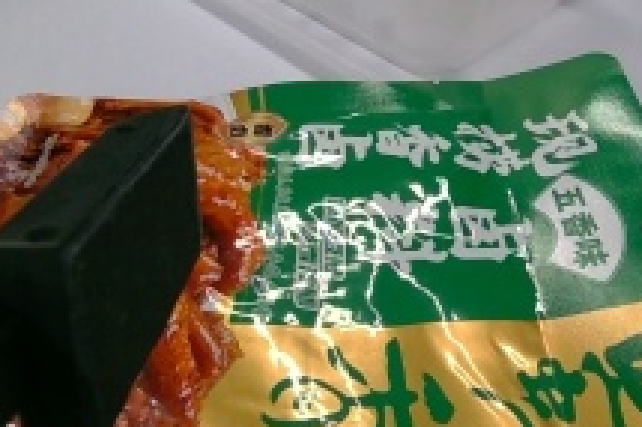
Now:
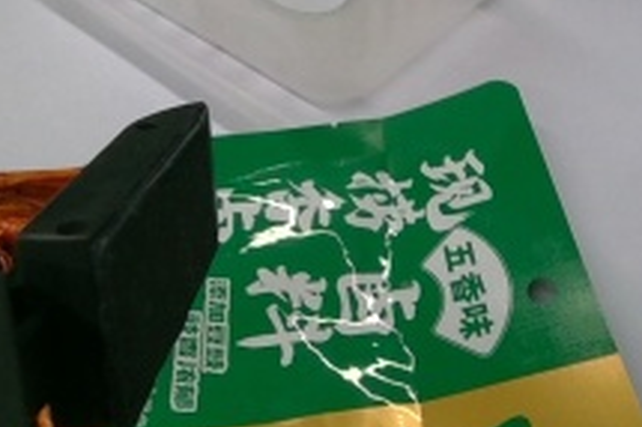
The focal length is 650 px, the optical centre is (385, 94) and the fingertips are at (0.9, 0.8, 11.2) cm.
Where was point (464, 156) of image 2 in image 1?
[567, 116]
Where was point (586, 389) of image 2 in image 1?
out of view
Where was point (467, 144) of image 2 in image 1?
[569, 106]
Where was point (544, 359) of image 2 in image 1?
out of view
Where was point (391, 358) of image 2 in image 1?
[507, 280]
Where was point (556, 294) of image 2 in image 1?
out of view
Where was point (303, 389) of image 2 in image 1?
[422, 300]
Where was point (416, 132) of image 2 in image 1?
[518, 93]
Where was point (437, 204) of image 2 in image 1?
[542, 155]
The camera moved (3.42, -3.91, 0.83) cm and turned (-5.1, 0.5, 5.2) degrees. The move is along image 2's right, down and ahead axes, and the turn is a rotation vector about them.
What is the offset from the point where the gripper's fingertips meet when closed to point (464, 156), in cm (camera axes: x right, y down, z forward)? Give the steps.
Same point in image 1: (567, 116)
Lens distortion: small
Corrected for the turn = (567, 116) rotated by (5.1, -0.5, -5.2) degrees = (560, 42)
Parallax in y = 42 − 156 = -114 px
Pixels from centre = 42 − 94 = -52 px
Depth = (focal length × move down − pixels from centre × move ahead) / parallax = (650 × (-3.91) − (-52) × 0.83) / (-114) = (-2541.5 − (-43.16)) / (-114) = -2498.34 / (-114) = 21.9 cm
Right of the camera = (x − centre x) × depth / focal length = (464 − 385) × 21.9 / 650 = 2.7 cm
Down from the camera = (y − centre y) × depth / focal length = (156 − 94) × 21.9 / 650 = 2.1 cm
From the fingertips = (right, down, depth) − fingertips = (2.7, 2.1, 21.9) − (0.9, 0.8, 11.2) = (1.8, 1.3, 10.7) cm
Between the fingers? no
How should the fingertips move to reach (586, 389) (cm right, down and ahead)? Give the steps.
Same point in image 1: out of view, so can't triangulate
Depth ≈ 15.6 cm
Right of the camera = (x − centre x) × depth / focal length = (586 − 385) × 15.6 / 650 = 4.8 cm
Down from the camera = (y − centre y) × depth / focal length = (389 − 94) × 15.6 / 650 = 7.1 cm
From the fingertips = (right, down, depth) − fingertips = (4.8, 7.1, 15.6) − (0.9, 0.8, 11.2) = (3.9, 6.3, 4.4) cm
Between the fingers? no
